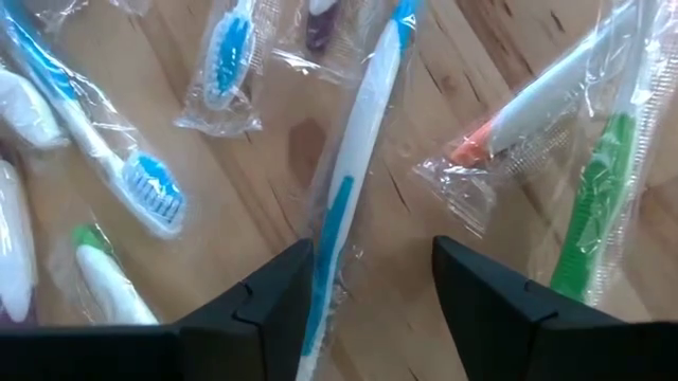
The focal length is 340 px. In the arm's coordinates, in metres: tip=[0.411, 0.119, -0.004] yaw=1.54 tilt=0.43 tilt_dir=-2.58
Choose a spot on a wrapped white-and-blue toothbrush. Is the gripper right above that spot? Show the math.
Wrapped white-and-blue toothbrush: at (355, 159)
Spot straight below the gripper: (380, 246)
Offset right in the image: about -0.007 m
Offset up in the image: about 0.028 m
Image right, in the arm's axes = (cos(yaw), sin(yaw)) = (cos(1.54), sin(1.54)) = (0.031, 1.000)
Image up, in the arm's axes = (-sin(yaw), cos(yaw)) = (-1.000, 0.031)
Move = offset right * image right + offset up * image up = -0.007 * (0.031, 1.000) + 0.028 * (-1.000, 0.031) = (-0.028, -0.006) m
New position = tip + move = (0.411, 0.119) + (-0.028, -0.006) = (0.383, 0.113) m
Distance to move = sqrt((-0.028)^2 + (-0.006)^2) = 0.029 m
Lined up (within 0.02 m)? 0.029 >= 0.02, so no
